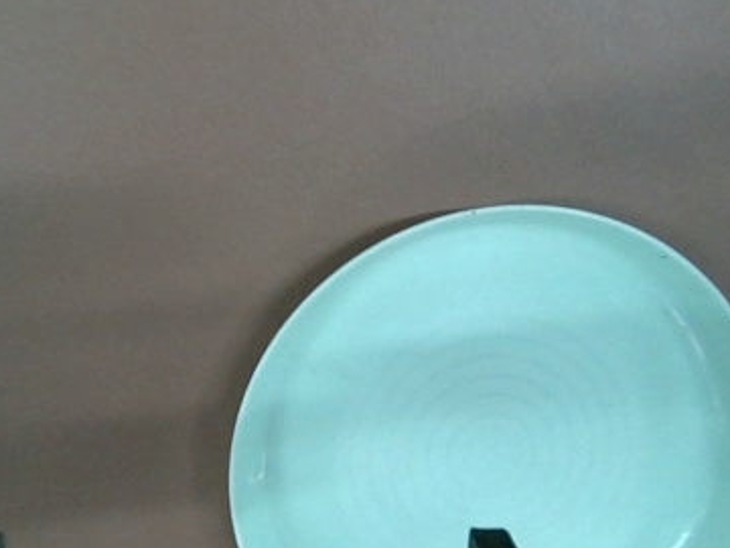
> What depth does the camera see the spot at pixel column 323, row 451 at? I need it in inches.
It's about 11in away.
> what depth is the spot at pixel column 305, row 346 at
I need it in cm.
Looks like 26cm.
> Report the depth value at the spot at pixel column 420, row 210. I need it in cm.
26cm.
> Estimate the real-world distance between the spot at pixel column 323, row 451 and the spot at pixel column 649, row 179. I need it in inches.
Just about 6in.
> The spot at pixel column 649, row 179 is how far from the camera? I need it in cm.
Somewhere near 27cm.
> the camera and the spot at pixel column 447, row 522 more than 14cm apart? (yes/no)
yes
